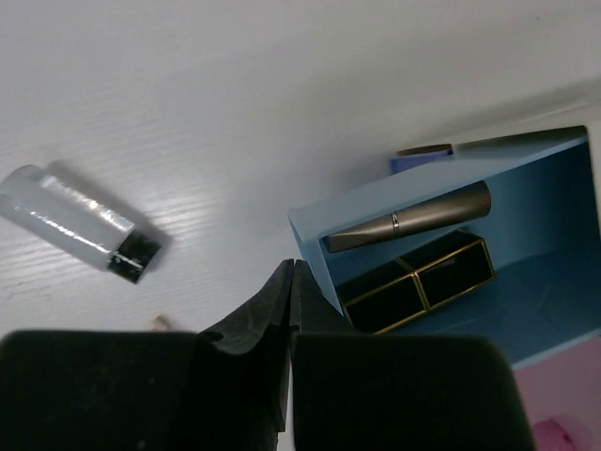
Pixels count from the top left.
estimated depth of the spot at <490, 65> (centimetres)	28.0
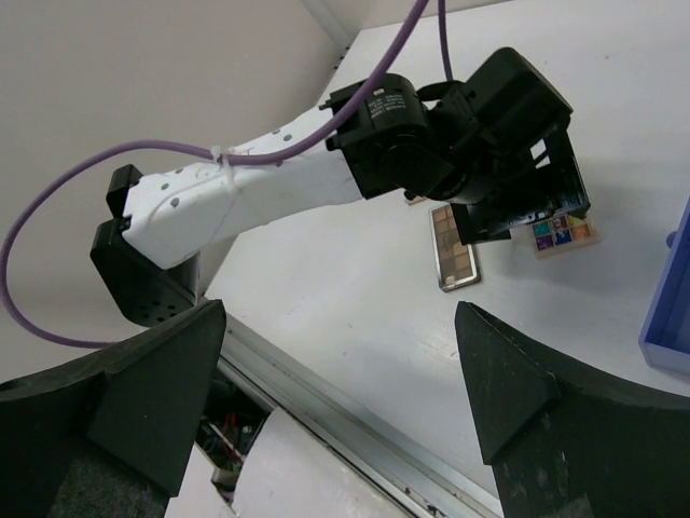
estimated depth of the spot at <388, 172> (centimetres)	29.4
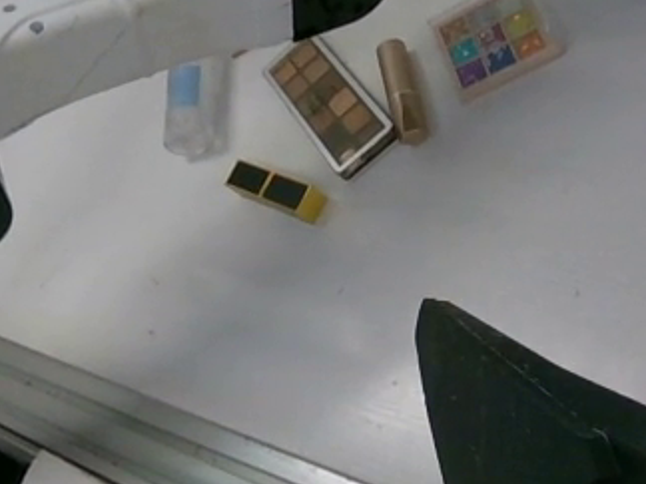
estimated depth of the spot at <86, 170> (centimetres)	69.8
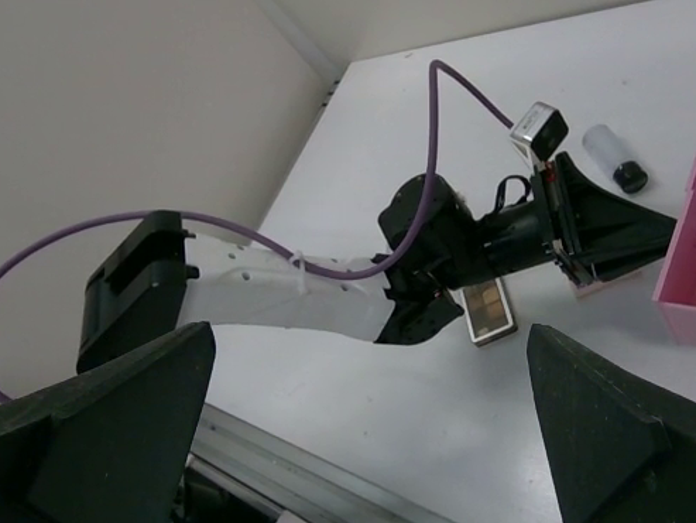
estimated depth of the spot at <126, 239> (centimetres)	45.8
